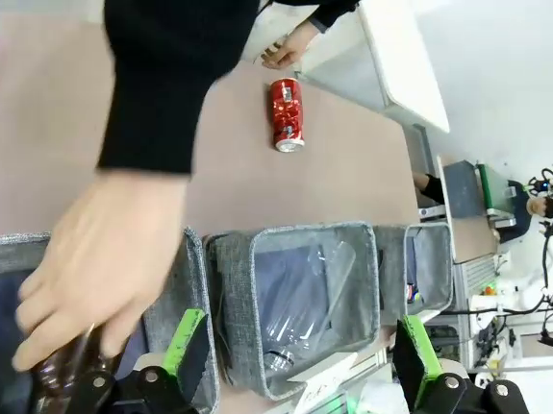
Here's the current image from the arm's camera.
the red can depth estimate: 585 mm
object width the red can: 51 mm
